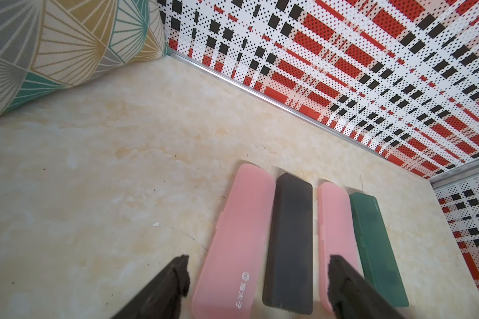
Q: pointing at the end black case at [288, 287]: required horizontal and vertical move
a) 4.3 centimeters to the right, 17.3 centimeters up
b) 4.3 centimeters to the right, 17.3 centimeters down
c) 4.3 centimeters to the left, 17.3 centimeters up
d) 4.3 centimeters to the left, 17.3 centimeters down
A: b
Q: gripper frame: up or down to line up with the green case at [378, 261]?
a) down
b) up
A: a
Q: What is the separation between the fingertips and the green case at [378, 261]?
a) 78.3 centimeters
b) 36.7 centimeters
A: b
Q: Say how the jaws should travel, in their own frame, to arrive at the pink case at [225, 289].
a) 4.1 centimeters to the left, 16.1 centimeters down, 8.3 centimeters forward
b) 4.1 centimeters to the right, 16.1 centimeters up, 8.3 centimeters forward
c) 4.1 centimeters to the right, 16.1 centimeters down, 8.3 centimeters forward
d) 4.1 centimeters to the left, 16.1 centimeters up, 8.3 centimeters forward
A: a
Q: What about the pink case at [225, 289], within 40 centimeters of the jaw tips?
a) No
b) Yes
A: b
